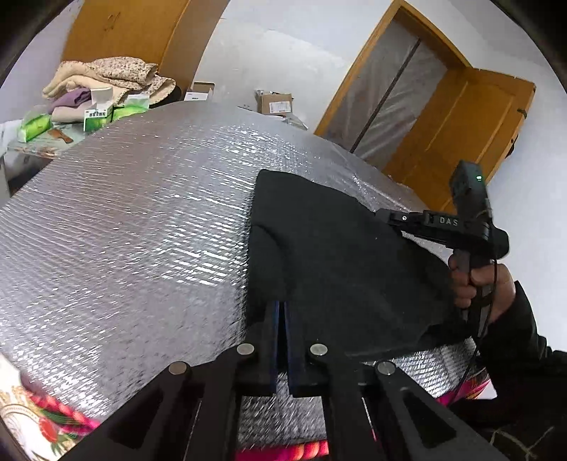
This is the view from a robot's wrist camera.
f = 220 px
**Which is farther away in this picture, point (318, 72) or point (164, 191)?
(A) point (318, 72)
(B) point (164, 191)**
(A)

**Which lies at the greater depth: point (279, 216) or point (380, 220)?
(A) point (279, 216)
(B) point (380, 220)**
(B)

**Point (176, 157) is how far from the camera?
(A) 21.6cm
(B) 11.4cm**
(A)

**Between point (332, 116) and point (287, 223), which is nearer the lens?
(A) point (332, 116)
(B) point (287, 223)**
(B)

**Measure point (164, 191) to point (332, 116), straight line.
(A) 439.2cm
(B) 88.9cm
(C) 257.9cm
(D) 151.4cm**
(D)

**What distance is there between point (287, 223) and point (279, 216)?**
1.1cm.

**How far is point (380, 220) away from point (176, 157)?
(A) 46.3cm
(B) 25.7cm
(C) 7.9cm
(D) 14.2cm**
(B)

